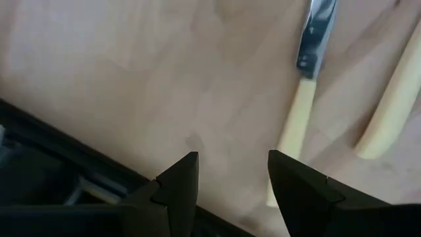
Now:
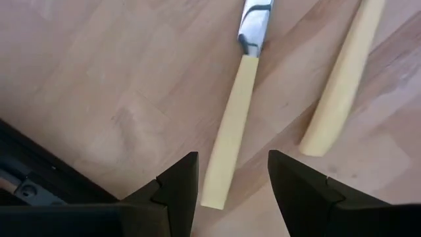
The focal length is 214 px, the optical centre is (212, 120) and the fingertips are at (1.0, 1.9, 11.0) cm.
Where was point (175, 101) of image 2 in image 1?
[238, 124]
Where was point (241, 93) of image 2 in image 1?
[300, 109]
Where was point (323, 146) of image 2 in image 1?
[381, 147]
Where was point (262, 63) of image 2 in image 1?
[320, 81]
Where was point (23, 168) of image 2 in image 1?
[118, 187]
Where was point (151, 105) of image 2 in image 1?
[218, 129]
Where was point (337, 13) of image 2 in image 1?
[398, 26]
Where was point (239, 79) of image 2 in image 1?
[298, 98]
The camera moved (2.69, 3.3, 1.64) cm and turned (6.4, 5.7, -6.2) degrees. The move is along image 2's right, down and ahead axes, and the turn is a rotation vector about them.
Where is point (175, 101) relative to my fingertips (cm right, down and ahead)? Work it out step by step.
In image 1: (238, 124)
Lens distortion: small
Without the rotation = (238, 124) rotated by (-6.4, -5.7, 6.2) degrees = (215, 150)
Disparity in y = 150 - 101 = 49 px
Pixels from centre = 150 - 120 = 30 px
Depth = (focal length · move down - pixels from centre · move ahead) / disparity = (214 · 3.3 - 30 · 1.64) / 49 = (706.2 - 49.2) / 49 = 657 / 49 = 13.4 cm
Right of the camera = (x - centre x) · depth / focal length = (175 - 212) · 13.4 / 214 = -2.3 cm
Down from the camera = (y - centre y) · depth / focal length = (101 - 120) · 13.4 / 214 = -1.2 cm
Offset = (right, down, depth) - fingertips = (-2.3, -1.2, 13.4) - (1.0, 1.9, 11.0) = (-3.3, -3.1, 2.4) cm
Between the fingers? no
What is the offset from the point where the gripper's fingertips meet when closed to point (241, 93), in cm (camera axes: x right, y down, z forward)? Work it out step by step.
In image 1: (300, 109)
Lens distortion: small
Without the rotation = (300, 109) rotated by (-6.4, -5.7, 6.2) degrees = (276, 141)
Disparity in y = 141 - 93 = 48 px
Pixels from centre = 141 - 120 = 21 px
Depth = (focal length · move down - pixels from centre · move ahead) / disparity = (214 · 3.3 - 21 · 1.64) / 48 = (706.2 - 34.44) / 48 = 671.76 / 48 = 14.0 cm
Right of the camera = (x - centre x) · depth / focal length = (241 - 212) · 14.0 / 214 = 1.9 cm
Down from the camera = (y - centre y) · depth / focal length = (93 - 120) · 14.0 / 214 = -1.8 cm
Offset = (right, down, depth) - fingertips = (1.9, -1.8, 14.0) - (1.0, 1.9, 11.0) = (0.9, -3.7, 3.0) cm
Between the fingers? no
